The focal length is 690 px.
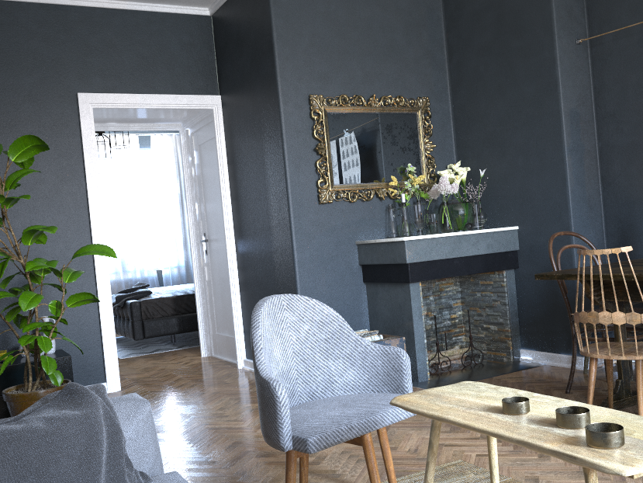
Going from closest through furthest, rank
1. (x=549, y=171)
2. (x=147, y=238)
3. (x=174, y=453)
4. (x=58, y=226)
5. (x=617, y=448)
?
(x=617, y=448)
(x=174, y=453)
(x=549, y=171)
(x=58, y=226)
(x=147, y=238)

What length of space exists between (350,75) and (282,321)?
2.94 m

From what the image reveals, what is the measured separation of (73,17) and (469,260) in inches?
136

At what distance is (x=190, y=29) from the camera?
567 centimetres

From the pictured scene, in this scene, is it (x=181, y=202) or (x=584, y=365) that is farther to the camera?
(x=181, y=202)

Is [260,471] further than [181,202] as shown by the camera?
No

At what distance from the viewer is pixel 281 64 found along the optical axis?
478cm

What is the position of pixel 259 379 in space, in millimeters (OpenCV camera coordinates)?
(-202, 448, 2227)

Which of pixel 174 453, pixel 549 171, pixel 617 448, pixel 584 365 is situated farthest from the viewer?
pixel 549 171

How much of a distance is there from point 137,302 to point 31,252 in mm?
2138

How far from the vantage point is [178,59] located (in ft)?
18.4

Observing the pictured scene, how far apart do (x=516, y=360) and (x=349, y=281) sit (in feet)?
4.39

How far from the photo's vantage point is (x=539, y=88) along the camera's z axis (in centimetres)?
466

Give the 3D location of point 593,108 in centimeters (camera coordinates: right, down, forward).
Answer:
(183, -89, 464)

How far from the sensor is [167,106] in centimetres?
554

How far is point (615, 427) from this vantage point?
1.37 meters

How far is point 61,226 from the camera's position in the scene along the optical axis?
5.13m

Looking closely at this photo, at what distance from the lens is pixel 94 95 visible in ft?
17.2

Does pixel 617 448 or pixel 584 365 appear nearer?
pixel 617 448

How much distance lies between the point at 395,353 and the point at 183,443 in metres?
1.61

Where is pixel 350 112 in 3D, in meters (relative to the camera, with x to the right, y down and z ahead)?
(0.21, -0.93, 5.01)

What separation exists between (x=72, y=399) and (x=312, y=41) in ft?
12.5

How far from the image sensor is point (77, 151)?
521 centimetres
